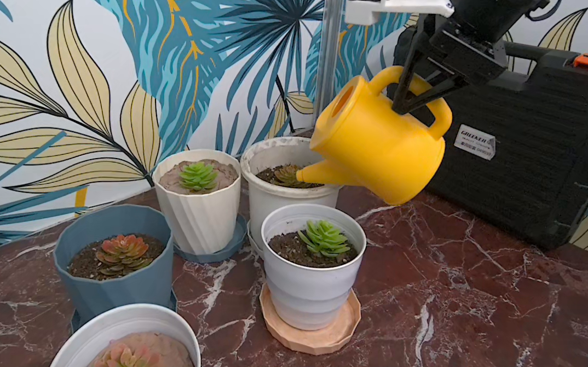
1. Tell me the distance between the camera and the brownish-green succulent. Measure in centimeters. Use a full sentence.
The brownish-green succulent has a depth from the camera of 59.1 cm.
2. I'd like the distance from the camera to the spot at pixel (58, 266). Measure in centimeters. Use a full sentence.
The z-distance from the camera to the spot at pixel (58, 266) is 36.6 cm.
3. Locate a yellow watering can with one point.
(376, 141)
